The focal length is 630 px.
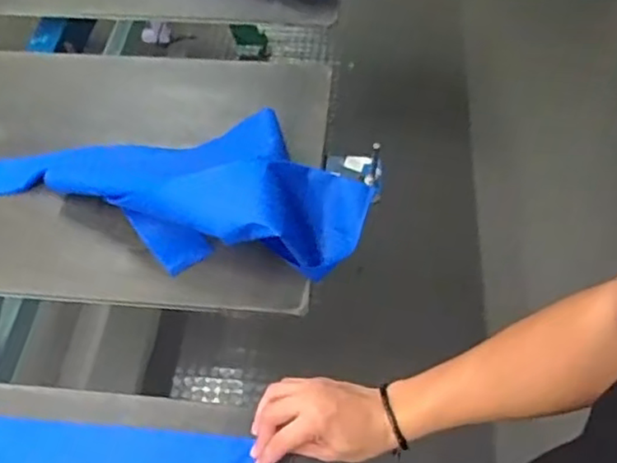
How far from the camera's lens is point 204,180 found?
0.684 m

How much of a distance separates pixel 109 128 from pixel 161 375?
0.833m

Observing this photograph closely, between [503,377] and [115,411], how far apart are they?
374mm

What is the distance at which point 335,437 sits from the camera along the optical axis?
0.557m

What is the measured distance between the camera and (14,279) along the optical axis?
72.8 cm

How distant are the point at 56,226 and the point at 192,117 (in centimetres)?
26.1

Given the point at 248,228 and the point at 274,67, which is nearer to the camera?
the point at 248,228

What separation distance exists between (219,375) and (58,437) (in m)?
0.958

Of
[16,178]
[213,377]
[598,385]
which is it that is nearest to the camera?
[598,385]

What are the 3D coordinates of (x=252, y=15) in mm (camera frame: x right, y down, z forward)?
(-89, -342, 1000)

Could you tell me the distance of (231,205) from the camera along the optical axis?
66.0 centimetres

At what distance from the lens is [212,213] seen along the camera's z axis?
0.666 meters

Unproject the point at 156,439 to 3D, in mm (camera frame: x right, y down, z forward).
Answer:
(-147, 201, 611)

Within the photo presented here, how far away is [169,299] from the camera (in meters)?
0.708

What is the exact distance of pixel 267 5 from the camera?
1005mm

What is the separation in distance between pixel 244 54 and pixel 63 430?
186.2cm

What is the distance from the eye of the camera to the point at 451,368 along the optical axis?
0.559 meters

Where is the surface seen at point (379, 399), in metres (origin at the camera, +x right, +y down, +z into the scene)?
(0.066, 0.156, 0.590)

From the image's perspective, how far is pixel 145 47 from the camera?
7.574 feet

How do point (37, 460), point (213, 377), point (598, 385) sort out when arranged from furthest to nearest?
point (213, 377), point (37, 460), point (598, 385)

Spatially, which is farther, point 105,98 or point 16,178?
point 105,98

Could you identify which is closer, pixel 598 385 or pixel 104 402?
pixel 598 385

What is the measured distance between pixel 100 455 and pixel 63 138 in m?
0.448
